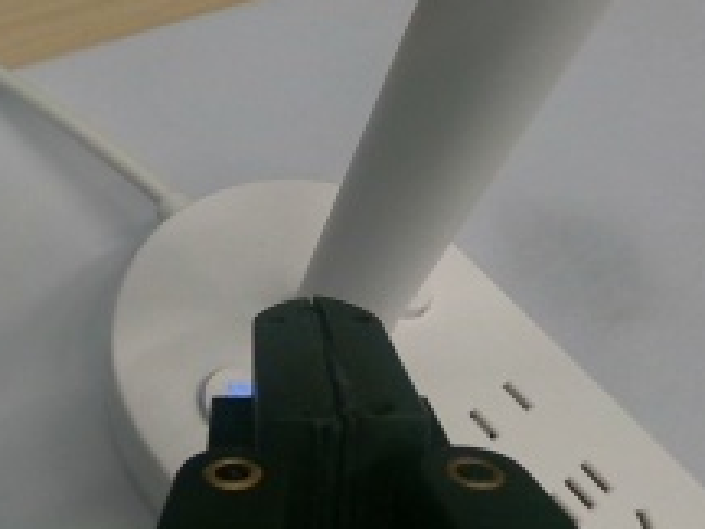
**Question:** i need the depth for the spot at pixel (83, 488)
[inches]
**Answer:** 6.2

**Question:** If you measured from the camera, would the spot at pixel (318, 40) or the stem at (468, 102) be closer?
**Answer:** stem at (468, 102)

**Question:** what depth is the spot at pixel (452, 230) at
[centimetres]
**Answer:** 12.4

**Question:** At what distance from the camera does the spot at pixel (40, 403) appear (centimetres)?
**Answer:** 16.6

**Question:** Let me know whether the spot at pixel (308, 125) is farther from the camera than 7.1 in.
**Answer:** yes

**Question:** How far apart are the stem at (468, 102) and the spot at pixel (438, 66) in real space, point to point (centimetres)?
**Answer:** 0.6

